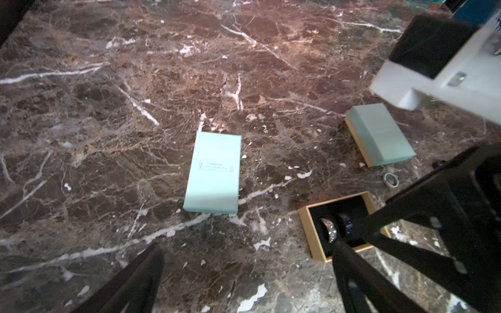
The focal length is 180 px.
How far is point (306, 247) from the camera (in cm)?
18.7
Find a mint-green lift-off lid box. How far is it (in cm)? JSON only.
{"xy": [214, 170], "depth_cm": 18.2}
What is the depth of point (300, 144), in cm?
24.3
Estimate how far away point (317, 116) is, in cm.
26.9
